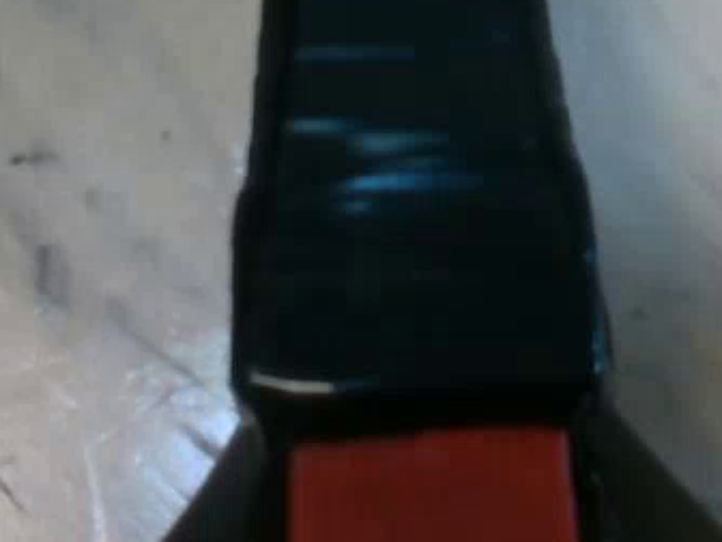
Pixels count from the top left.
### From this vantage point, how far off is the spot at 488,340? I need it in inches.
3.5 inches.

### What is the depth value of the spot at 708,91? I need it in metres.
0.137 metres.

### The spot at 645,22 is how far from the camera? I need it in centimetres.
13.8 centimetres.

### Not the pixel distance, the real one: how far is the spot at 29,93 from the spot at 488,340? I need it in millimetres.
70 millimetres.

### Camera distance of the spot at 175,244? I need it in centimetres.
13.6 centimetres.

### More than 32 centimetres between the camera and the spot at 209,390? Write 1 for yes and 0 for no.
0

